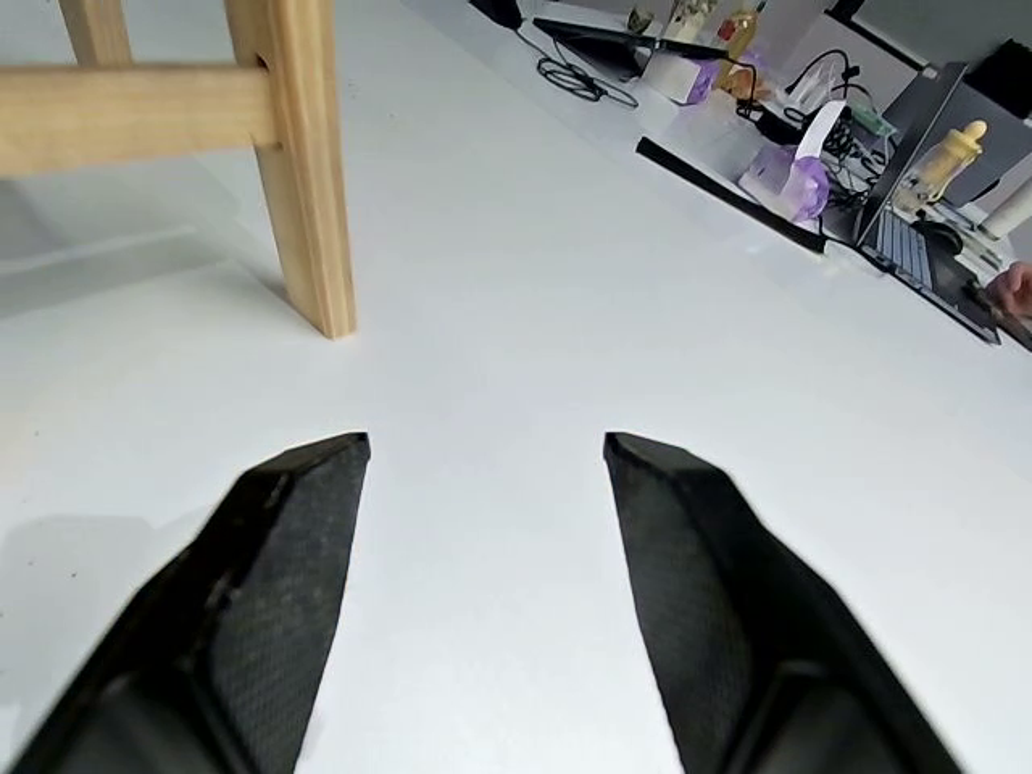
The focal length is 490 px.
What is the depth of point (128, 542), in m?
0.16
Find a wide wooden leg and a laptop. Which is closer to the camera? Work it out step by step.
Wide wooden leg: at (91, 49), depth ≈ 23.1 cm
Laptop: at (919, 262), depth ≈ 60.0 cm
Compare the depths: 23.1 < 60.0
Answer: wide wooden leg
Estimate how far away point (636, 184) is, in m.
0.46
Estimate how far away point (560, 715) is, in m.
0.17
